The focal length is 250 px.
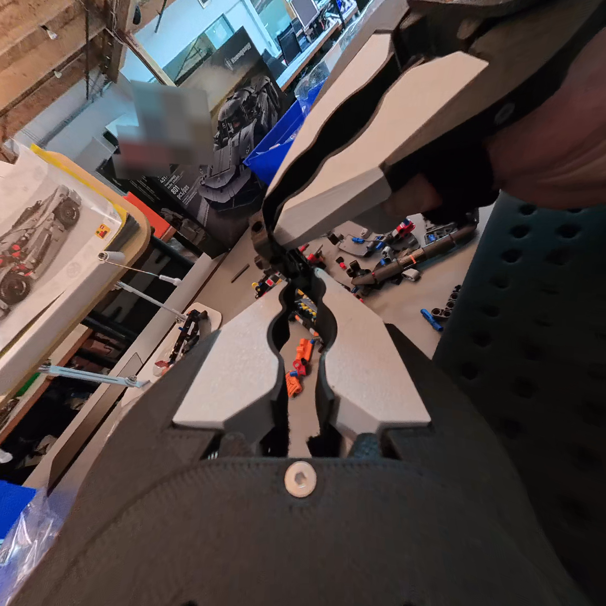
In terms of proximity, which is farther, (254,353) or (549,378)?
(549,378)

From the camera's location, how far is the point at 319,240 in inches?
14.87

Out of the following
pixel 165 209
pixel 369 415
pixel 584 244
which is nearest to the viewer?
pixel 369 415

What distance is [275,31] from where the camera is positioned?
15.750 feet

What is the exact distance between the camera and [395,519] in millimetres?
44

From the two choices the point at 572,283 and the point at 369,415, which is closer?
the point at 369,415

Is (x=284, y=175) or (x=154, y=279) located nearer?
(x=284, y=175)

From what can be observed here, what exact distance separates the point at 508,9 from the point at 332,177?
0.067 meters

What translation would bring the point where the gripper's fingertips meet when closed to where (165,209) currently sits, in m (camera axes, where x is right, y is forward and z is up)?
(-0.283, 0.373, 0.178)

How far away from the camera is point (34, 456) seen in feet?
6.001

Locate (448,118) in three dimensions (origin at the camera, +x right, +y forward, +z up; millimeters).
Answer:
(45, 79, 57)

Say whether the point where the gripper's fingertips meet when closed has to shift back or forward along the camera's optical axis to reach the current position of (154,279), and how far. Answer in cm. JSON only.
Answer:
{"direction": "forward", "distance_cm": 113.3}

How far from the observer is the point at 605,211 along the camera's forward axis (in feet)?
0.507

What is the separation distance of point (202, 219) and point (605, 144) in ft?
1.855

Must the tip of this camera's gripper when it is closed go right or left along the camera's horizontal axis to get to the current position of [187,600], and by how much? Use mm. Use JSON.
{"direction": "left", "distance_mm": 17}

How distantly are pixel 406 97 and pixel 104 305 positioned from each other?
1.434 m

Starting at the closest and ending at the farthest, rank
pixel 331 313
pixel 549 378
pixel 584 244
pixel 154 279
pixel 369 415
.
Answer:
pixel 369 415 < pixel 331 313 < pixel 549 378 < pixel 584 244 < pixel 154 279

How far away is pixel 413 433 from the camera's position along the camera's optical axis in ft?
0.200

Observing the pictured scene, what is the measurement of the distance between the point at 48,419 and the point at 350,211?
2.385 metres

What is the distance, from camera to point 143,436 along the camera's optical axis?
0.198 ft

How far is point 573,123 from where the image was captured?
0.309ft

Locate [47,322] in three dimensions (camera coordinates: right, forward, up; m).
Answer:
(-0.300, 0.299, -0.023)

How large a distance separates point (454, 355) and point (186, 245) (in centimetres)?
218.0

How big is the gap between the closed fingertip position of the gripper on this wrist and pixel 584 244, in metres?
0.169

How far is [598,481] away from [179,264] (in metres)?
1.504

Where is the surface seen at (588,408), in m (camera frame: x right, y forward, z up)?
(0.129, 0.115, -0.048)

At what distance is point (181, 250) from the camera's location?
2139mm
